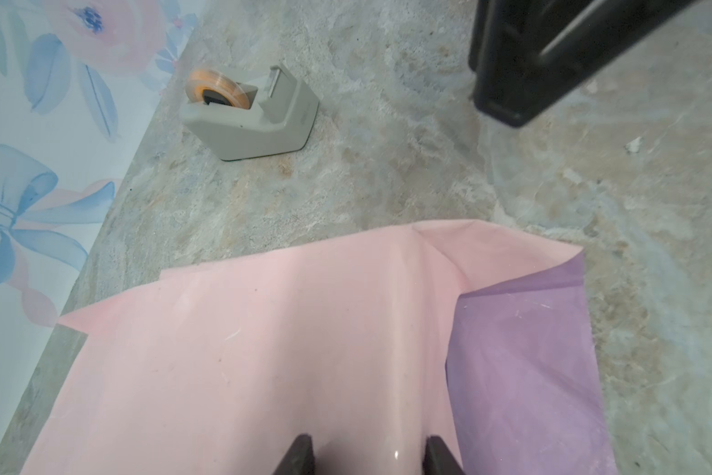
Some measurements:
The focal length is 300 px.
> How far do you reckon the wrapping paper located at (256,350) is from the tape roll located at (208,85)?
23.0 cm.
> Give an estimate of the overall length of the tape dispenser.
12.0 cm.
> Determine whether the tape dispenser or the wrapping paper located at (256,350) is closer to the camera.
The wrapping paper.
> I want to know how far the tape roll is from the camera.
24.3 cm.
